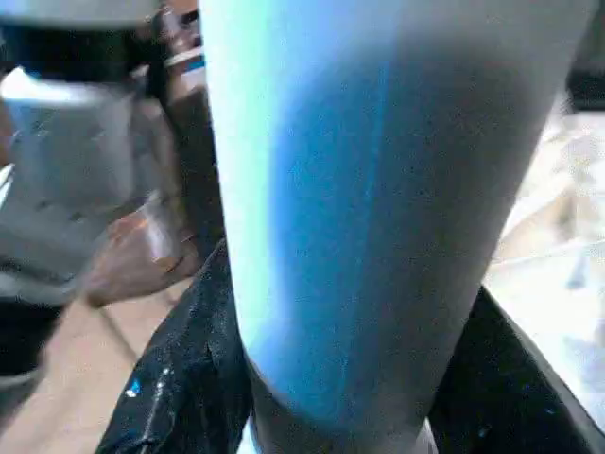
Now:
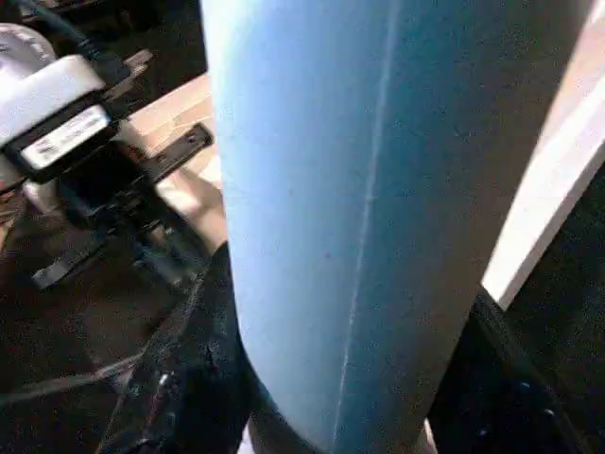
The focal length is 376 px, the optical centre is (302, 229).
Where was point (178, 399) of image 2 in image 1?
on the gripper
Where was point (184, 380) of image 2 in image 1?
on the gripper
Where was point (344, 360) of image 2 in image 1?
moved
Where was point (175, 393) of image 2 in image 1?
on the gripper
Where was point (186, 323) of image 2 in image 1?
on the gripper
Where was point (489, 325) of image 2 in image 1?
on the gripper
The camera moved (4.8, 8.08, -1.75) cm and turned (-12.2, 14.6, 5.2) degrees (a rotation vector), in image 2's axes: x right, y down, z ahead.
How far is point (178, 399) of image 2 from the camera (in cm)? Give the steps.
In image 1: it moves with the camera, so can't triangulate
Depth ≈ 5.5 cm
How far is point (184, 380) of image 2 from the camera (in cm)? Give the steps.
In image 1: it moves with the camera, so can't triangulate
Depth ≈ 5.7 cm
